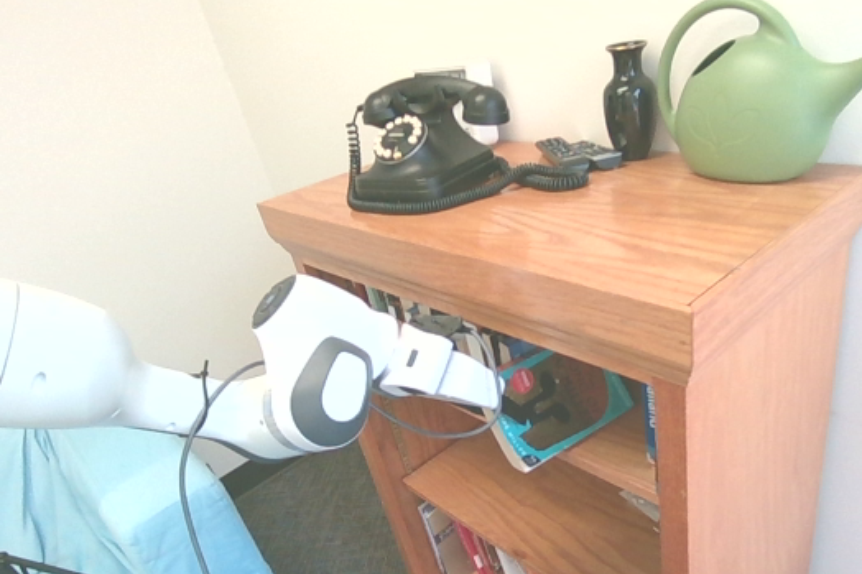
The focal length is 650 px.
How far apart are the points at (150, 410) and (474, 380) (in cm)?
31.3
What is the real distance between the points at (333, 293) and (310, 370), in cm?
8.8
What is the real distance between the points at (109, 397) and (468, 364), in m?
0.328
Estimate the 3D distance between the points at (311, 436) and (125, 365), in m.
0.164
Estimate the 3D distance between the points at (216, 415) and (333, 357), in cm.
14.9
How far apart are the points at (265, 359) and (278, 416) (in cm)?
6.1
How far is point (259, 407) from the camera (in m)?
0.643
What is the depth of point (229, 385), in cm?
68.3
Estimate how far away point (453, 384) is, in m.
0.694
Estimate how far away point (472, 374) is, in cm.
70.2
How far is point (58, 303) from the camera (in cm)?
48.1
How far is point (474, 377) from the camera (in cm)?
70.3
